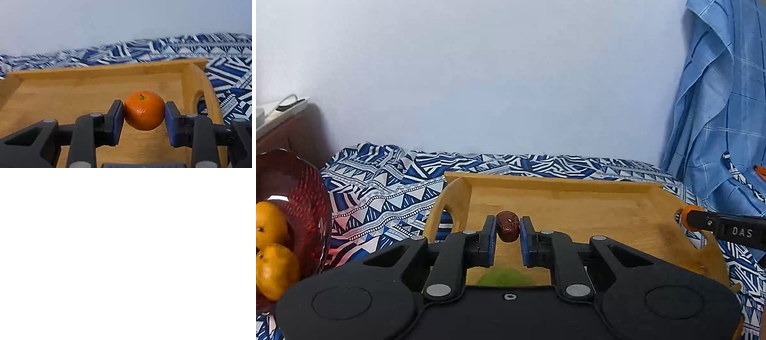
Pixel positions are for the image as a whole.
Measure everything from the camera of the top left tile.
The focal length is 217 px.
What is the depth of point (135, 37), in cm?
54.2
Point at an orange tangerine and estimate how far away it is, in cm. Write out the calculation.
Location: (144, 110)
Edge pixels: (143, 90), (146, 131)
Span in the image = √((146 - 143)² + (131 - 90)²) = 41 px
Actual span ≈ 2.6 cm
Depth = focal length · actual span / span in the image = 217 · 2.6 / 41 = 13.8 cm
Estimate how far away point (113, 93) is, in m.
0.308
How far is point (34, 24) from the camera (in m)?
0.523
